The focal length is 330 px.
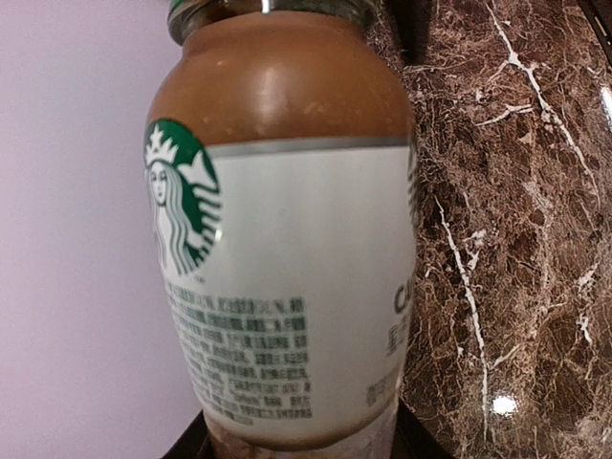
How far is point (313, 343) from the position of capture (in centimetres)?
4.3

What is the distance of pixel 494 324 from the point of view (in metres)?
0.28

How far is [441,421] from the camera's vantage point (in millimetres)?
300

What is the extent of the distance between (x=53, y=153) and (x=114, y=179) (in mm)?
133

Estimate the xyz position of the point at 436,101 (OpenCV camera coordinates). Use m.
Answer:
(0.171, -0.159, 0.359)

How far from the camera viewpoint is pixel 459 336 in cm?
30.8

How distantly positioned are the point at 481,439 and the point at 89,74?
862mm

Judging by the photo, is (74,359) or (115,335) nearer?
(74,359)

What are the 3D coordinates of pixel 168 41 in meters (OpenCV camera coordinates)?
(-0.313, -0.457, 0.660)

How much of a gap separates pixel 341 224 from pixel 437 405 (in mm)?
364

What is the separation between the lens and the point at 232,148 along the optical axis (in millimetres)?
38

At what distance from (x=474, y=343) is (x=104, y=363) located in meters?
0.58

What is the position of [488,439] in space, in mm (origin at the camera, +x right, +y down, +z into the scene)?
(201, 221, 258)

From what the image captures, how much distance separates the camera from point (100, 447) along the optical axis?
0.45 meters

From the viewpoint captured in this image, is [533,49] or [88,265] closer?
[533,49]

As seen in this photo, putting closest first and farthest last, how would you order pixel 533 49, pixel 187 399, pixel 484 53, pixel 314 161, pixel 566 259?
pixel 314 161 → pixel 566 259 → pixel 533 49 → pixel 484 53 → pixel 187 399

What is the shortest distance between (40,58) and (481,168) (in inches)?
30.12

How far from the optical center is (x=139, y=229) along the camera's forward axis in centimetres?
58.2

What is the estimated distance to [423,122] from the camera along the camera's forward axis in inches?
14.62

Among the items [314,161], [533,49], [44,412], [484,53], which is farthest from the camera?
[44,412]

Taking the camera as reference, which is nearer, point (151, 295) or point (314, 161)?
point (314, 161)

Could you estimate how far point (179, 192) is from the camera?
41mm

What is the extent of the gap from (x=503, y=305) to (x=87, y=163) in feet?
2.21
